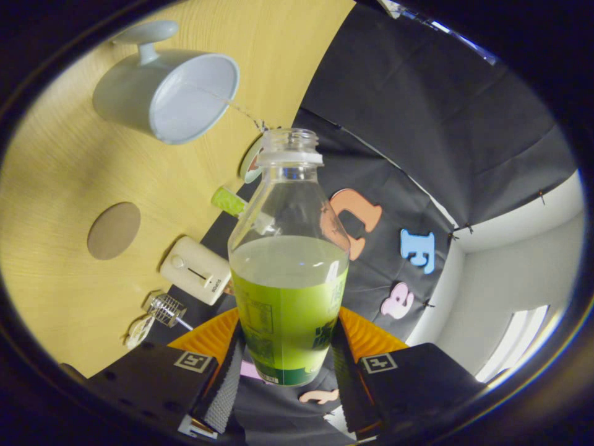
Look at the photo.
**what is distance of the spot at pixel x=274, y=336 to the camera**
3.3 inches

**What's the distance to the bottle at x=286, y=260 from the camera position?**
3.1 inches

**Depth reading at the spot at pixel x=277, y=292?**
3.0 inches

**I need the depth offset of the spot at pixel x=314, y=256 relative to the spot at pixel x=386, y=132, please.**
-31.1 inches

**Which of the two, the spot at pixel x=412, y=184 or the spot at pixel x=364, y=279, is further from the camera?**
the spot at pixel x=412, y=184

